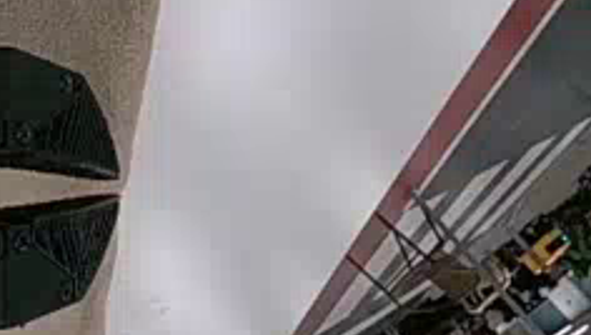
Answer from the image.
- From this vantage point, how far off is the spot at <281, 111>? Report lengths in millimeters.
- ~377 mm
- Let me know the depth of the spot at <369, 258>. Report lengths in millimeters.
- ~4481 mm
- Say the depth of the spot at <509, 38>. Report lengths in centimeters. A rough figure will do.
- ~282 cm
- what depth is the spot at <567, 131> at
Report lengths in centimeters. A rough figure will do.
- ~577 cm
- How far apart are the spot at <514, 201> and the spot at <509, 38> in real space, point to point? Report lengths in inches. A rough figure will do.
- ~187 in
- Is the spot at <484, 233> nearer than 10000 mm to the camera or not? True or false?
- True
